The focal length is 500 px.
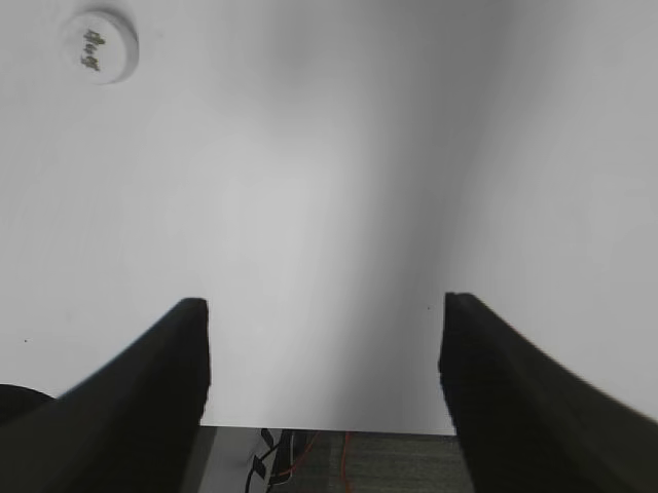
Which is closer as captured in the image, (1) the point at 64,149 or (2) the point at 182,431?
(2) the point at 182,431

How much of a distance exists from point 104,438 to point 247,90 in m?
0.175

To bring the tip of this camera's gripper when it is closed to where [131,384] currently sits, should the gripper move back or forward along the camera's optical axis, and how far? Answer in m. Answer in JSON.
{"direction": "back", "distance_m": 0.040}

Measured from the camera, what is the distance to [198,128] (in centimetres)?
22.7

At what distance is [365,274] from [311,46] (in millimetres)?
111

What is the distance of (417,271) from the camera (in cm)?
25.0

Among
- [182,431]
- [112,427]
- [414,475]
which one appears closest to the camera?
[112,427]

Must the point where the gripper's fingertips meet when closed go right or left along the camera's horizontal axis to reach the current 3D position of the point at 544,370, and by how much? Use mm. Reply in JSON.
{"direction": "right", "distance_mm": 37}

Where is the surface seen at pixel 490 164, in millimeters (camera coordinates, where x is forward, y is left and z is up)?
(226, -71, 28)

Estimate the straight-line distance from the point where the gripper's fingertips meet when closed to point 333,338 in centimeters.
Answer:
15.3

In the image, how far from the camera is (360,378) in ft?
0.918

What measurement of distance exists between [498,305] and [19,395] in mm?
276

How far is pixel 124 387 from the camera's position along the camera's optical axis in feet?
0.264

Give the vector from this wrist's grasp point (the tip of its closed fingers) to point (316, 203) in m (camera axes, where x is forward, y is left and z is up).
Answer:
(0.118, 0.006, 0.037)

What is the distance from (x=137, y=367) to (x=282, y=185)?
156mm

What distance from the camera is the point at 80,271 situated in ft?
0.857

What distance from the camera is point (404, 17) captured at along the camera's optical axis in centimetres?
20.4

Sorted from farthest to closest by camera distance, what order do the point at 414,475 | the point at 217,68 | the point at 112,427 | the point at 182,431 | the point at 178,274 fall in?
the point at 414,475 → the point at 178,274 → the point at 217,68 → the point at 182,431 → the point at 112,427

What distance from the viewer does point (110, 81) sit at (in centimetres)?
20.9

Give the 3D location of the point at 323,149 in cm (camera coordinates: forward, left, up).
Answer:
(22.8, 0.4, 3.6)

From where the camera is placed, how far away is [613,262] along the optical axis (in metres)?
0.242

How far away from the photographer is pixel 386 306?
260 mm

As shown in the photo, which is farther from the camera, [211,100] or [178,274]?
[178,274]

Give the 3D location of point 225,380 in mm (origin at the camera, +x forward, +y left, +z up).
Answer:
(286, 60, -86)

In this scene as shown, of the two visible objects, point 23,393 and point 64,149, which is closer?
point 64,149

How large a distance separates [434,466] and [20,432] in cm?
106.6
